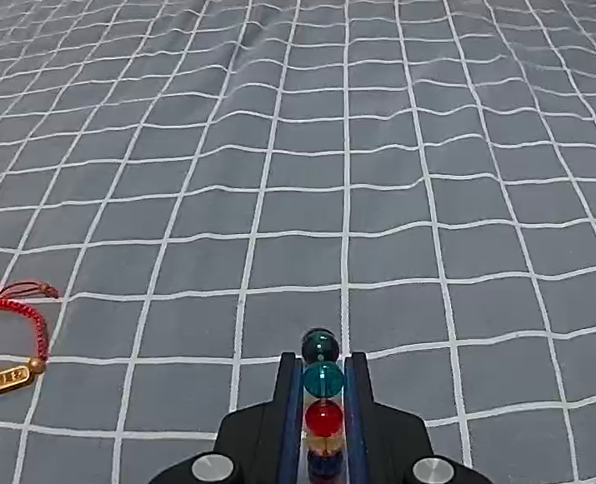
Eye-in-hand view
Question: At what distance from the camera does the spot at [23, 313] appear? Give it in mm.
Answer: 250 mm

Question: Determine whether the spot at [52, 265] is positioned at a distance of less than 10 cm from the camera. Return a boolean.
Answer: False

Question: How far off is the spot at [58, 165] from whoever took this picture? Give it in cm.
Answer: 33.5 cm

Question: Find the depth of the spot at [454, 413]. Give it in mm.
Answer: 204 mm

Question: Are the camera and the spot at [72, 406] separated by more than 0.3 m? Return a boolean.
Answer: False

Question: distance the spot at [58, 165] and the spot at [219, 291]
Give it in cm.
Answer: 17.3 cm

